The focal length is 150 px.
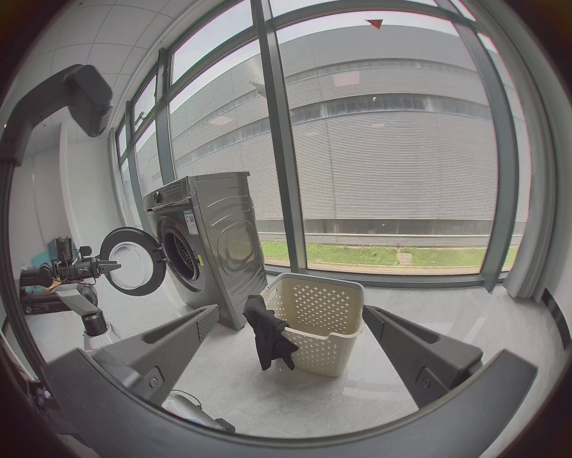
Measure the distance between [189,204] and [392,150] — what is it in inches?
41.07

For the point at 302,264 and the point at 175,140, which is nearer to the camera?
the point at 302,264

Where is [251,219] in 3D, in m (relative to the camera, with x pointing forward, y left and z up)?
(0.899, 0.203, 0.055)

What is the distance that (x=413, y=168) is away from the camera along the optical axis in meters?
0.69

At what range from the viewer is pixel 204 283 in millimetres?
706

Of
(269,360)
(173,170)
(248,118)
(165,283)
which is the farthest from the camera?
(173,170)

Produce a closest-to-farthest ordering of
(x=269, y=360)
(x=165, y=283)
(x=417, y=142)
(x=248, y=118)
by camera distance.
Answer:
(x=269, y=360) < (x=417, y=142) < (x=248, y=118) < (x=165, y=283)

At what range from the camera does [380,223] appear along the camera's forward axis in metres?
0.87

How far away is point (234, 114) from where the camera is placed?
1023mm

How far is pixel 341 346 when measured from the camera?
0.38 meters

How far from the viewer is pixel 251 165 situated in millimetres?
1108

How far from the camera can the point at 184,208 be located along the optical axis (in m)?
0.56

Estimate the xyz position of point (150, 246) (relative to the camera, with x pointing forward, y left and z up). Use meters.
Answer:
(0.759, 0.830, -0.105)

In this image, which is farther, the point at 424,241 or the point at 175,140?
the point at 175,140

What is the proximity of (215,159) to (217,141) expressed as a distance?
15.7 centimetres

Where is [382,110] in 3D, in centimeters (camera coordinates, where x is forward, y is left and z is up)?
(63.7, -53.2, 65.5)

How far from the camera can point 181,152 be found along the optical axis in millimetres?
1408

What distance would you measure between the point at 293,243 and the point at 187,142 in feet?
4.95

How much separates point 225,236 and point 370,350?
88.0cm

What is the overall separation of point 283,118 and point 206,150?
85.6 cm

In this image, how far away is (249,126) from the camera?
1.01 m

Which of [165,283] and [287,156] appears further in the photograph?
[165,283]

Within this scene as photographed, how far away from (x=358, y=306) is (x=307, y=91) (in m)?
1.15
